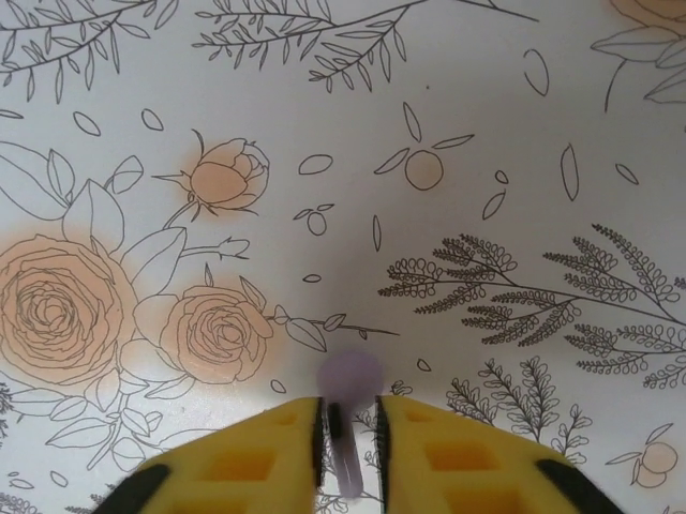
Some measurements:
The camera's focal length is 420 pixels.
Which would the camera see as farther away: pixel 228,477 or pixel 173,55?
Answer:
pixel 173,55
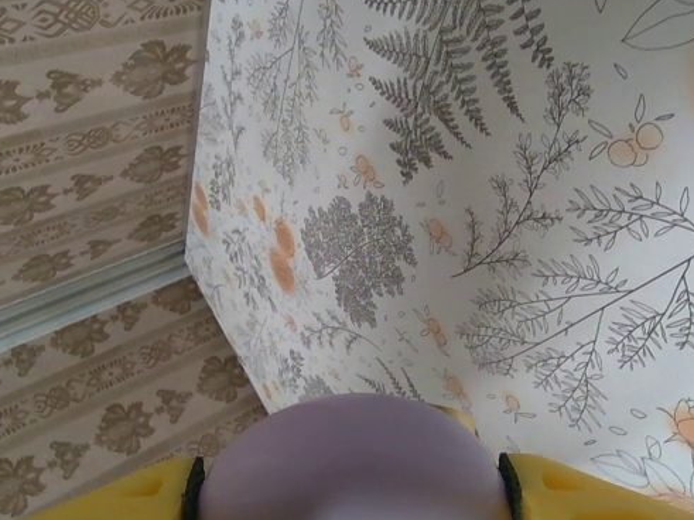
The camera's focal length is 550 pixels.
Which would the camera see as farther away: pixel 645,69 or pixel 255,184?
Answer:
pixel 255,184
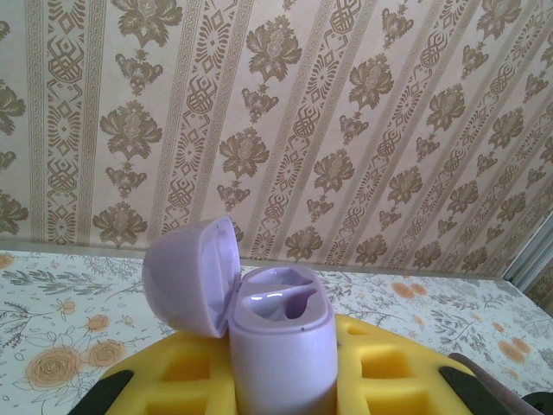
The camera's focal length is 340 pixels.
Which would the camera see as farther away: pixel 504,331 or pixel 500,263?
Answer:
pixel 500,263
